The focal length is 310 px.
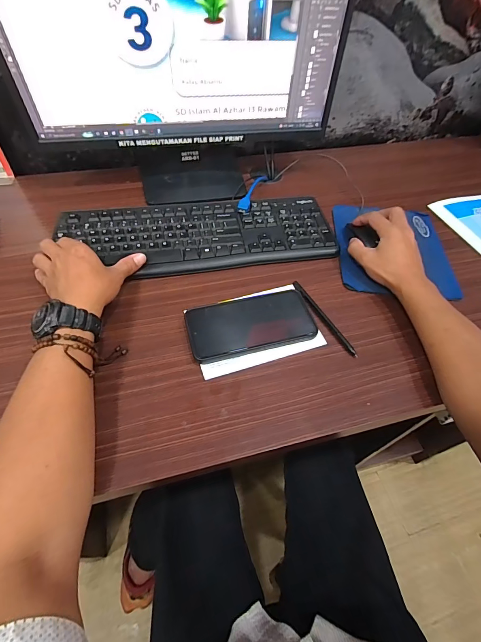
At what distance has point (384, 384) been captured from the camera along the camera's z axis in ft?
1.243

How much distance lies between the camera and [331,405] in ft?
1.173

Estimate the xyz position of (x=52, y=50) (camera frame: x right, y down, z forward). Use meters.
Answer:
(-0.258, -0.371, 0.431)

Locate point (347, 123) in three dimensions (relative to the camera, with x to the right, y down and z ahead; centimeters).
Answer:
(24.7, -45.6, 72.5)

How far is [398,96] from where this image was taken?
2.322ft

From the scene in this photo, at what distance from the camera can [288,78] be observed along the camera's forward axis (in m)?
0.510

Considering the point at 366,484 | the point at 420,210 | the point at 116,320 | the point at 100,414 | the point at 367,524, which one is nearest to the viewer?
the point at 100,414

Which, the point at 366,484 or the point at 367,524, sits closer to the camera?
the point at 367,524

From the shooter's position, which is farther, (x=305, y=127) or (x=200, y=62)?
(x=305, y=127)

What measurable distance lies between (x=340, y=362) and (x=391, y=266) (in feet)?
0.508

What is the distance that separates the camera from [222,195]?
56.8cm

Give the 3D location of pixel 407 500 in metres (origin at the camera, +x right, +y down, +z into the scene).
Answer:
(0.532, 0.573, 1.001)

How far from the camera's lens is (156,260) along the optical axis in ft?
1.521

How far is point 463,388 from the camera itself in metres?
0.335

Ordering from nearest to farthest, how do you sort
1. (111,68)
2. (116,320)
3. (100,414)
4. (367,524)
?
(100,414), (116,320), (111,68), (367,524)

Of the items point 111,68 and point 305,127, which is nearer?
point 111,68

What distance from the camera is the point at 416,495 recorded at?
100.8 cm

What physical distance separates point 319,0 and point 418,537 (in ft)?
4.244

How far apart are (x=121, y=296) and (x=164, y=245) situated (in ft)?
0.333

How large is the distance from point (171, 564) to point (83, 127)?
0.693 metres

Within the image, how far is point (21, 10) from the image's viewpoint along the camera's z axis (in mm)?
394

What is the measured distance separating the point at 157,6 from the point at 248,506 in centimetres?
111.4

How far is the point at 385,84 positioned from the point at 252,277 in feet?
1.911
